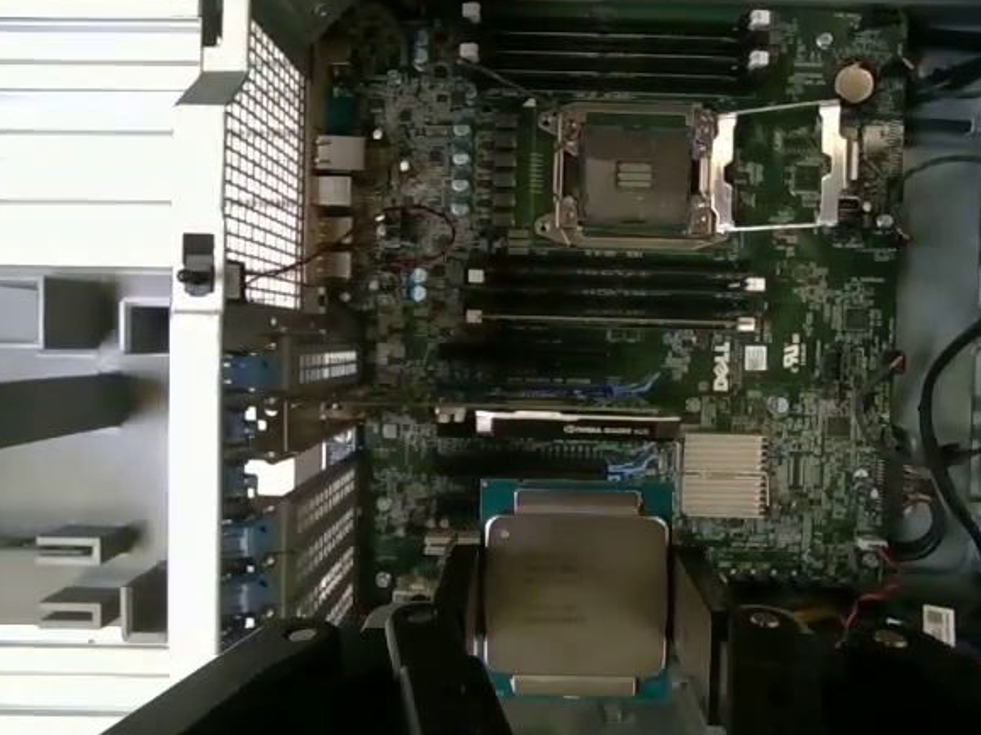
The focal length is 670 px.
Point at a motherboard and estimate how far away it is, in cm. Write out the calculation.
Position in the image: (622, 233)
Endpoints: (347, 306), (893, 306)
Span in pixels = 893 − 347 = 546 px
Actual span ≈ 29.4 cm
Depth = focal length × actual span / span in pixels = 670 × 29.4 / 546 = 36.1 cm
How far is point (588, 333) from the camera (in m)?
0.359
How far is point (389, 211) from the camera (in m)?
0.352
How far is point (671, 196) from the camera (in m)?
0.354
